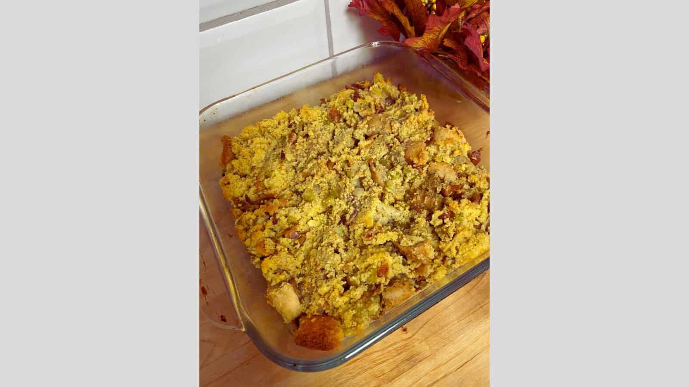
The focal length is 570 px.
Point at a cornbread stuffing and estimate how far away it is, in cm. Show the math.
Pixel: (354, 205)
Edge pixels: (249, 250), (478, 152)
Size in the image = sqrt((478 - 249)^2 + (250 - 152)^2) = 249 px
Physical size ≈ 18.7 cm
Distance = focal length * physical size / size in the image = 570 * 18.7 / 249 = 42.8 cm
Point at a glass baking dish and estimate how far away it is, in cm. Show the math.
Pixel: (298, 93)
Edge pixels: (249, 333), (400, 44)
Size in the image = sqrt((400 - 249)^2 + (333 - 44)^2) = 326 px
Physical size ≈ 27.3 cm
Distance = focal length * physical size / size in the image = 570 * 27.3 / 326 = 47.7 cm
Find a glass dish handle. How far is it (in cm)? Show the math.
Pixel: (213, 287)
Edge pixels: (200, 217), (225, 328)
Size in the image = sqrt((225 - 200)^2 + (328 - 217)^2) = 114 px
Physical size ≈ 8.0 cm
Distance = focal length * physical size / size in the image = 570 * 8.0 / 114 = 40.0 cm
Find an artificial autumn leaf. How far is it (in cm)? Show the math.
Pixel: (435, 29)
Edge pixels: (415, 47), (459, 7)
Size in the image = sqrt((459 - 415)^2 + (47 - 7)^2) = 59 px
Physical size ≈ 5.1 cm
Distance = focal length * physical size / size in the image = 570 * 5.1 / 59 = 49.3 cm
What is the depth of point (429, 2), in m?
0.494
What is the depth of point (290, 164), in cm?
44.6
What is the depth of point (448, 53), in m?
0.502
